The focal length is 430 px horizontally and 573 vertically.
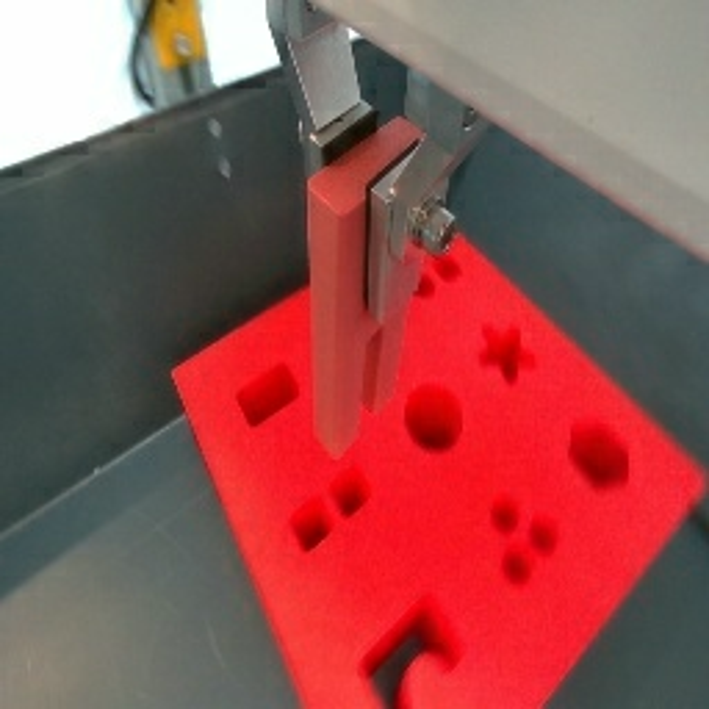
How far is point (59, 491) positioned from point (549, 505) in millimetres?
307

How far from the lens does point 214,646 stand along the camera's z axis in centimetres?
24.4

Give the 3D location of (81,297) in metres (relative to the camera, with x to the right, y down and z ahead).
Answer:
(-0.159, -0.026, 0.258)

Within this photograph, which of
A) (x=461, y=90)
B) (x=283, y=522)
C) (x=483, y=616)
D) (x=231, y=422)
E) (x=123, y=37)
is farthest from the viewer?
(x=123, y=37)

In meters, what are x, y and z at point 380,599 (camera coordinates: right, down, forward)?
(0.017, 0.089, 0.209)

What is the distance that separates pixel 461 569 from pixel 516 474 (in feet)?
0.181

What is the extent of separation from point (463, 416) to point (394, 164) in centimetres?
16.3

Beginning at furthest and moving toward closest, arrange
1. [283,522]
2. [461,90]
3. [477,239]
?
1. [477,239]
2. [283,522]
3. [461,90]

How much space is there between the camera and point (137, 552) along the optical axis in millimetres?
269

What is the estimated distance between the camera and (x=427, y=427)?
28.8cm

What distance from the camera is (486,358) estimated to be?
0.957 ft

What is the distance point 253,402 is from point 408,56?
22.1 cm

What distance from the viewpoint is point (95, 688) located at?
0.764 feet

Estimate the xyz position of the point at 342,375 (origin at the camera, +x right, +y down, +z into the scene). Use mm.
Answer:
(-2, 6, 156)

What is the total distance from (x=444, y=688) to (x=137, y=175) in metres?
0.262

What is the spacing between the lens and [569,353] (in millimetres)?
286

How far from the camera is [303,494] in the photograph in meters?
0.236

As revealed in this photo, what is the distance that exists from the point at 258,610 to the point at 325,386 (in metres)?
0.145

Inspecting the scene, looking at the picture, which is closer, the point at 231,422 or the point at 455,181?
the point at 231,422

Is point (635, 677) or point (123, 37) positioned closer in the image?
point (635, 677)

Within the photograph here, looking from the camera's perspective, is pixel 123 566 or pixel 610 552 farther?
pixel 123 566

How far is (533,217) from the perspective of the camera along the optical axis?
358 millimetres

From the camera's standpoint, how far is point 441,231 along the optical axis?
0.368ft
